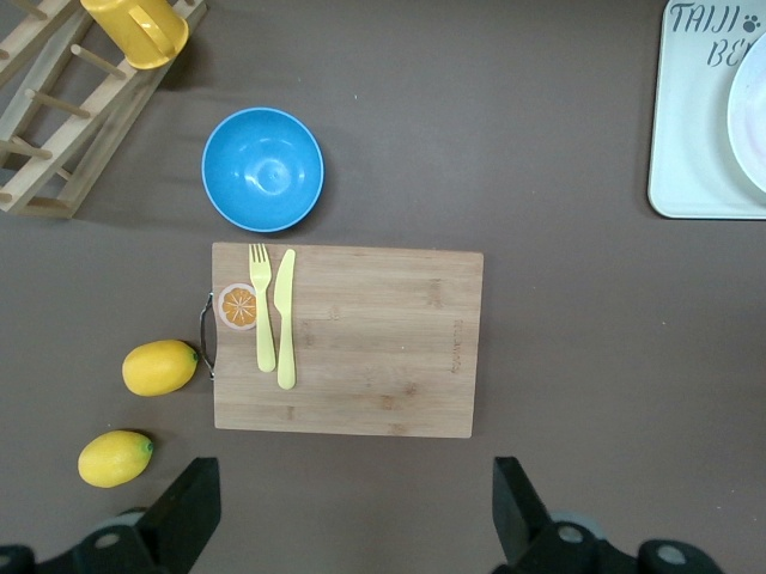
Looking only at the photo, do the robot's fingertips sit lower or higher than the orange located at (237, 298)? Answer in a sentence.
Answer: The robot's fingertips are lower in the photo.
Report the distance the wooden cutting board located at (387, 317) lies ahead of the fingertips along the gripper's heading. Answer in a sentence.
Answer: Looking down the gripper's axis, the fingertips are behind the wooden cutting board located at (387, 317) by 0.409 metres.
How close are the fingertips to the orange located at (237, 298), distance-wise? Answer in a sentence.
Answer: The Euclidean distance from the gripper fingertips to the orange located at (237, 298) is 0.438 metres.
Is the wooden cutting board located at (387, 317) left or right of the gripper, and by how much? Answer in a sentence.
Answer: To be in line with the wooden cutting board located at (387, 317), the fingertips should slide 0.010 metres to the right.
